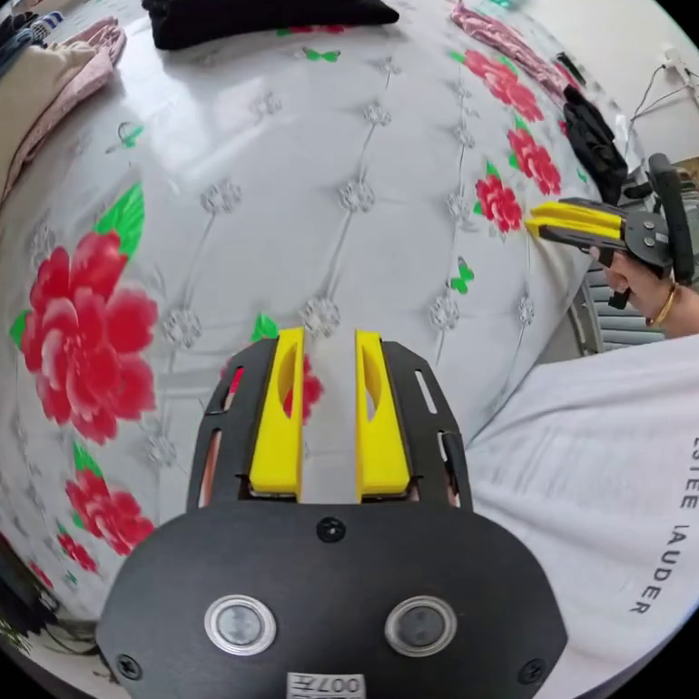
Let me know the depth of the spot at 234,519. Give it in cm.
Roughly 4.7 cm
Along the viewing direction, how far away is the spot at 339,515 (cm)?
Roughly 5.1 cm
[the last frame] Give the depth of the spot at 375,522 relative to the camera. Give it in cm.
Roughly 5.0 cm
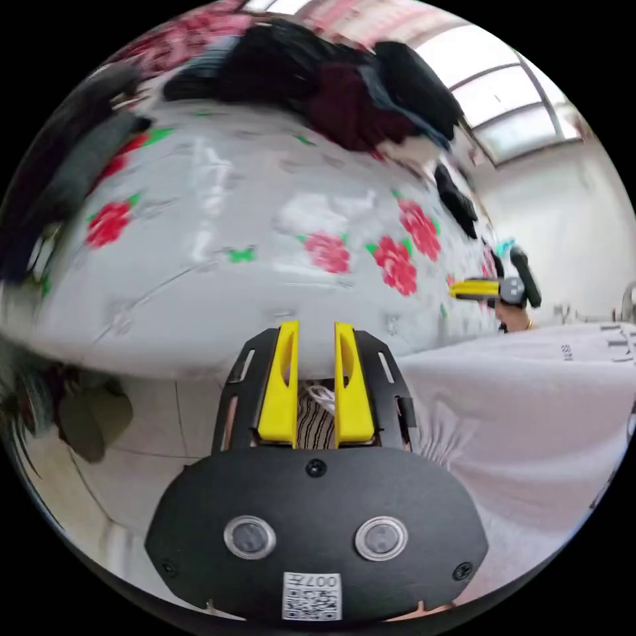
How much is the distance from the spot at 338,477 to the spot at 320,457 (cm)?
Roughly 0.9 cm
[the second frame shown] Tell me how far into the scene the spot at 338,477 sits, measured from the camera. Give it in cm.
Roughly 4.3 cm
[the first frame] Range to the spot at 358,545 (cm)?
Roughly 4.6 cm
